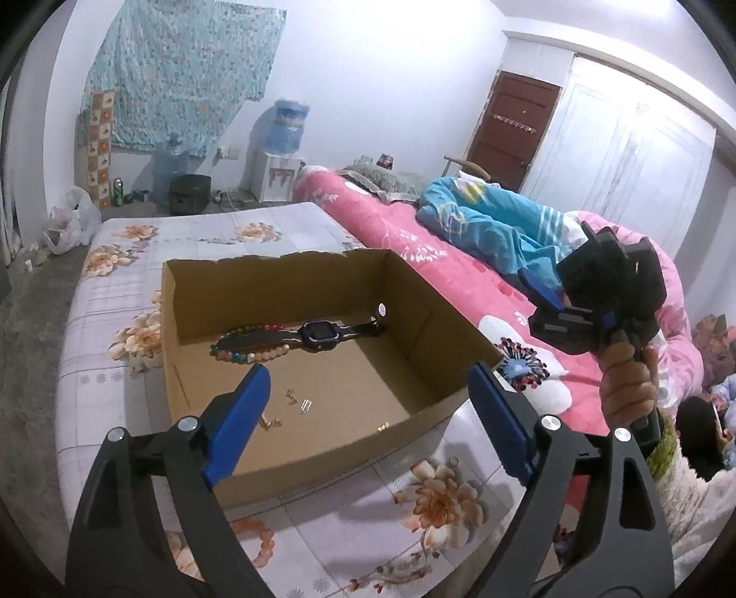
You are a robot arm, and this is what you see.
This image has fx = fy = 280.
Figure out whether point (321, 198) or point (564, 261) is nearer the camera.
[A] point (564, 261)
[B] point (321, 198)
A
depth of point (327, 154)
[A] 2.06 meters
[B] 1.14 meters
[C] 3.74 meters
A
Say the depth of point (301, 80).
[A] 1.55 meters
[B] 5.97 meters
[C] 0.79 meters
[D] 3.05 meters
A
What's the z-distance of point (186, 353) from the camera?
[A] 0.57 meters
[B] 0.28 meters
B
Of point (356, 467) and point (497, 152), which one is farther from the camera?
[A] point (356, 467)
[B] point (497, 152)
B
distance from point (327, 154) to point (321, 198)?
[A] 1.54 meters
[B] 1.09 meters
A
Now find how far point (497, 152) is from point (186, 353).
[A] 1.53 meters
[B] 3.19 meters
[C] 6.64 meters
B
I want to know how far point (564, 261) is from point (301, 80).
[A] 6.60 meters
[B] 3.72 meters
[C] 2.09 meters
C
